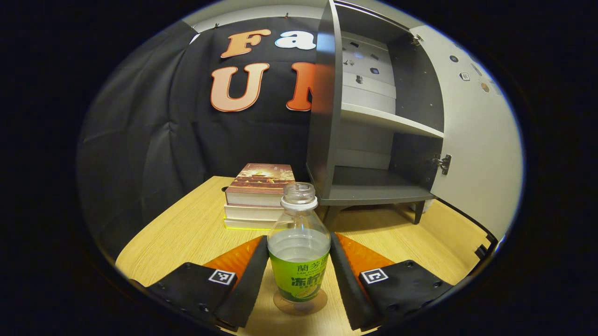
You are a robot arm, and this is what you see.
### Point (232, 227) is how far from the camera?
It's 34 centimeters away.

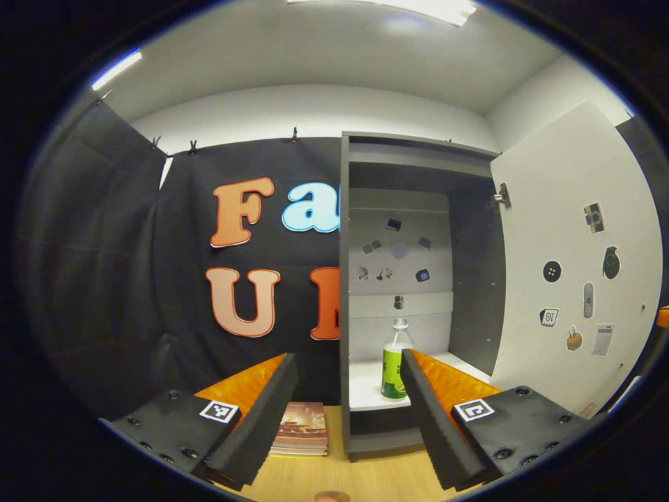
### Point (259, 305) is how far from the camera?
It's 82 centimeters away.

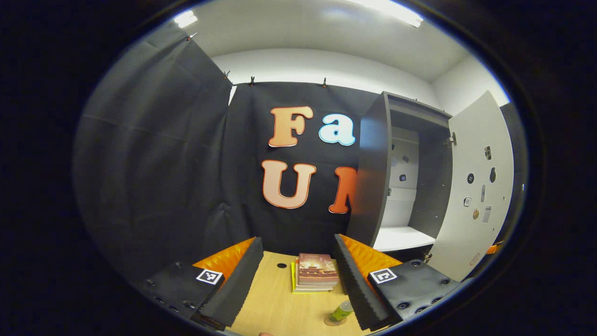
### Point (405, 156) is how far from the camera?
It's 72 centimeters away.

